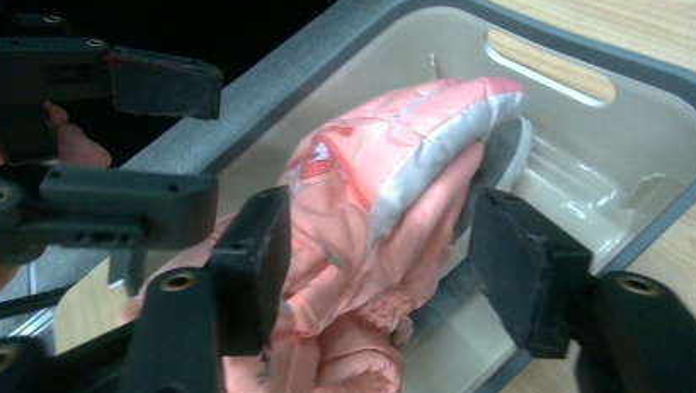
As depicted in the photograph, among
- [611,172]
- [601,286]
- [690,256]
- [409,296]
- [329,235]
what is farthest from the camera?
[611,172]

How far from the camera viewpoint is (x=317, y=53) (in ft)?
4.57

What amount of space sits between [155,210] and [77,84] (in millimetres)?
95

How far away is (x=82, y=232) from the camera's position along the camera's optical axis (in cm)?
7.1

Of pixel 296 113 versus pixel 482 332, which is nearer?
pixel 482 332

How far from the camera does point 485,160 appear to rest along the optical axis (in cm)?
21.1

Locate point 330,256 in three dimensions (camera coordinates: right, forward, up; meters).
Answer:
(-0.006, 0.133, -0.021)

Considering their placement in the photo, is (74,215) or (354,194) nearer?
(74,215)

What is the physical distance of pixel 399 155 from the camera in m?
0.15

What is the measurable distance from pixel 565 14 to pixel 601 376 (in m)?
0.34

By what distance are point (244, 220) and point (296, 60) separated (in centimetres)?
143.7

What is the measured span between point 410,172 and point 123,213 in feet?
0.35

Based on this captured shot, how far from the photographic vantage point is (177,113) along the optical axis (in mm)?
157

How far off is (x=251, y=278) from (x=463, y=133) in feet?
0.40

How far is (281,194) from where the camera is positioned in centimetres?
9.5

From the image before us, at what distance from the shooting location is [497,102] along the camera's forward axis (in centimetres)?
16.7

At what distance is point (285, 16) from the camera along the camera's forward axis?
131.0cm

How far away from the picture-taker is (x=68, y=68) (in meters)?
0.13

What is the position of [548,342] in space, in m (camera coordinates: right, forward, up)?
(0.041, 0.076, -0.030)

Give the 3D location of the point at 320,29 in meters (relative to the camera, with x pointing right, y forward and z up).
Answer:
(-0.107, 1.447, 0.653)

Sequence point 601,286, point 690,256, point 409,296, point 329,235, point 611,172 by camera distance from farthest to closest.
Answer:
point 611,172
point 690,256
point 409,296
point 329,235
point 601,286

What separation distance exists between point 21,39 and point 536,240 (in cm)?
17.2

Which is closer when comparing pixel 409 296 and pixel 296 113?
pixel 409 296
